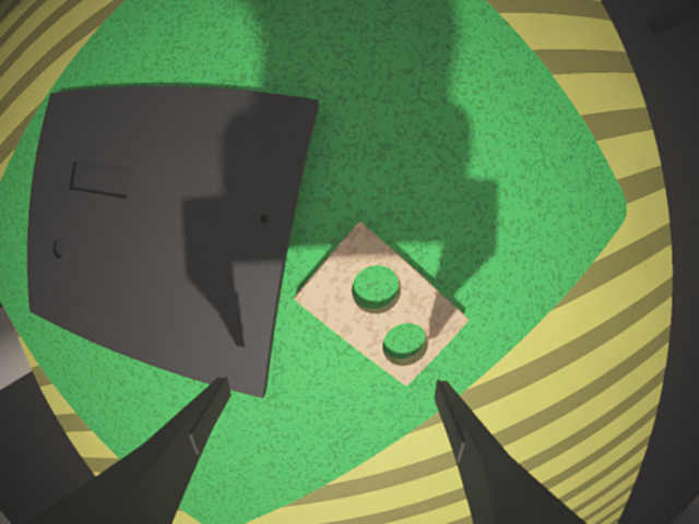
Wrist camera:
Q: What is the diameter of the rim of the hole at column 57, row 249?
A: Approximately 0.012m
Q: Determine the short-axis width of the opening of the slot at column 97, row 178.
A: Approximately 0.017m
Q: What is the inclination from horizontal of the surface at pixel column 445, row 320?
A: Approximately 0°
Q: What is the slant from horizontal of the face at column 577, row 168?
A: Approximately 0°
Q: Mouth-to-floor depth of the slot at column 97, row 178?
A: Approximately 0.003m
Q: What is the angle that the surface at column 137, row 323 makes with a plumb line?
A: Approximately 90°
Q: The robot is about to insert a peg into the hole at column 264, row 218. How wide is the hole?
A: Approximately 0.004m
